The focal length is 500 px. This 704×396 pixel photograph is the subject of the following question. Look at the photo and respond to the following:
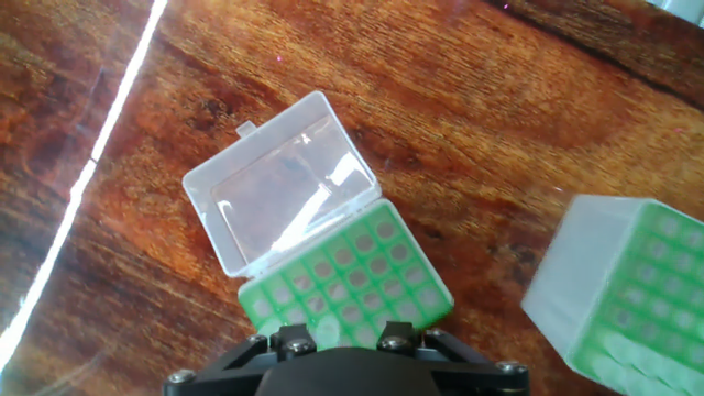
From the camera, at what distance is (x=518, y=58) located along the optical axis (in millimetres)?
452

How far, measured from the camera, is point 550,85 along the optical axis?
453mm

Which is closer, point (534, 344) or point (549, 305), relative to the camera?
point (549, 305)

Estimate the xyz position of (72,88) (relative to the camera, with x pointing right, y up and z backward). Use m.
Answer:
(-0.267, 0.099, -0.471)

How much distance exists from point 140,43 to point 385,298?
1.089ft

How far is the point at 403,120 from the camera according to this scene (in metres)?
0.46

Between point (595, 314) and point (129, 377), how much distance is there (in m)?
0.42

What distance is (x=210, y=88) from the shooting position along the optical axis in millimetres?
465

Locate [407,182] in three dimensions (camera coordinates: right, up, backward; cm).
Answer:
(4.9, 1.1, -46.4)

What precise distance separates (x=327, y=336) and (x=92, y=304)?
0.908 ft

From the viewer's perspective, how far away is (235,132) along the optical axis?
466 mm

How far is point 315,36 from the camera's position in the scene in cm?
45.8

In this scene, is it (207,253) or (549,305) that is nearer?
(549,305)

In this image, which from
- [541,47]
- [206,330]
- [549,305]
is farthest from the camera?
[206,330]

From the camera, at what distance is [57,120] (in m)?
0.47

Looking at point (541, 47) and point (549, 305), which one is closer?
point (549, 305)

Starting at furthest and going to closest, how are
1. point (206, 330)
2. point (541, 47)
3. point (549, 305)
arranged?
point (206, 330) > point (541, 47) > point (549, 305)

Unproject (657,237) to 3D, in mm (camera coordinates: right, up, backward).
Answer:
(198, -28, -326)

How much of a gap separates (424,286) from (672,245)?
163mm

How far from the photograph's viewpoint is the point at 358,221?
0.33 meters

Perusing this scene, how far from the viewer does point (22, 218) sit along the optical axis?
48.1 centimetres

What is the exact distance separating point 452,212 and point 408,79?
130 mm

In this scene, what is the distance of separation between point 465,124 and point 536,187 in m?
0.09
